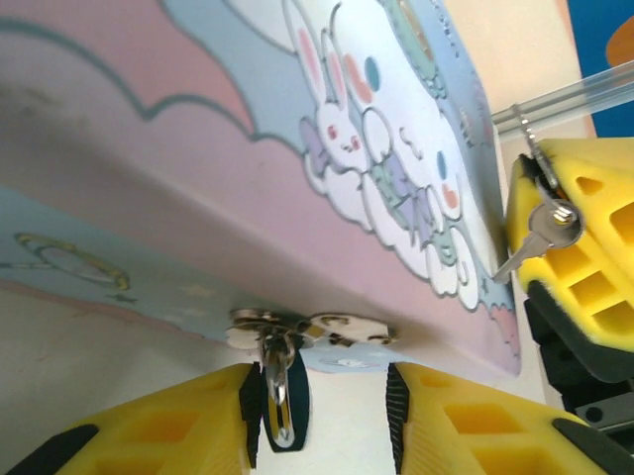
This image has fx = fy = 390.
what is distance of the padlock at (282,401) to the camera
0.080 m
How far off is the metal hasp at (308,330) from whoever took this picture?
0.079 m
how far away is the padlock at (282,401) from the metal hasp at (308,330)
0.016 m
Estimate how far from the lens the key at (535,238) is.
0.115 m
Tell me the distance from the camera to the spot at (466,231).
0.098 m
From the viewpoint of this shot, is the spot at (59,273) under 0.2 m away? Return a boolean.
true
How far off is the spot at (482,344) from whoever took this picture?
0.090 m
